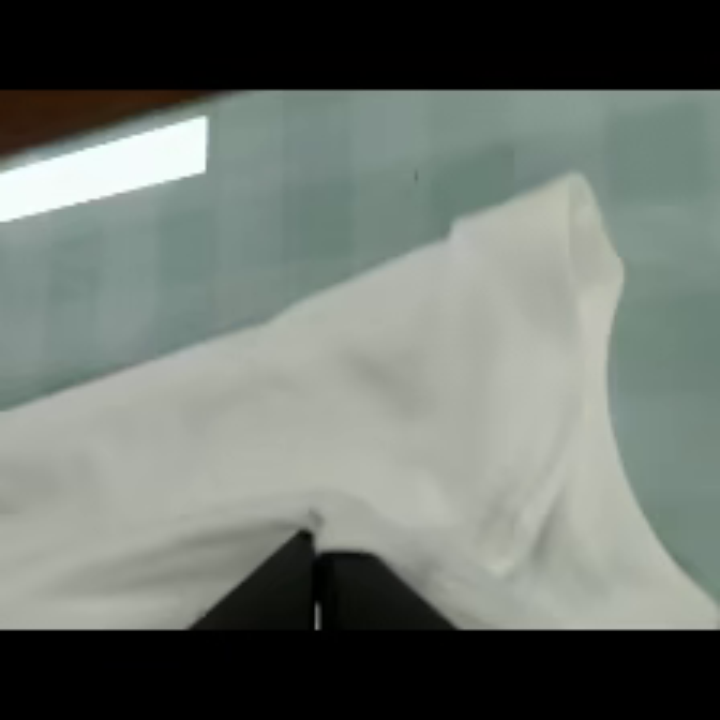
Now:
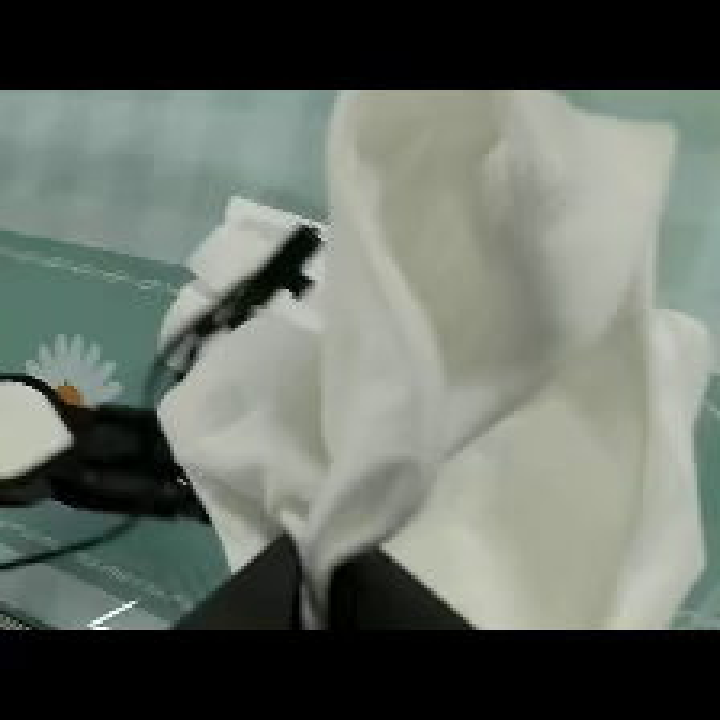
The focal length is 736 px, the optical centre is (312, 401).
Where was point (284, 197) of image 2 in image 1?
out of view
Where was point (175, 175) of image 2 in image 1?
out of view
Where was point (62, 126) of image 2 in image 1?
out of view
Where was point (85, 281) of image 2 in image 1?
out of view
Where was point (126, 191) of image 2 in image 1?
out of view
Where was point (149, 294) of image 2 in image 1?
out of view
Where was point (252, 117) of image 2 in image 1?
out of view
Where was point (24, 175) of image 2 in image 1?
out of view
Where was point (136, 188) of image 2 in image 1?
out of view
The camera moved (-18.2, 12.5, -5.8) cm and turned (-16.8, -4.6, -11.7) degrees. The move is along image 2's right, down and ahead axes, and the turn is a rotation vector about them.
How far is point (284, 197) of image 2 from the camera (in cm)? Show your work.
In image 1: out of view, so can't triangulate
Depth ≈ 53.1 cm
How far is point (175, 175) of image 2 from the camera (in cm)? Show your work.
In image 1: out of view, so can't triangulate
Depth ≈ 57.1 cm
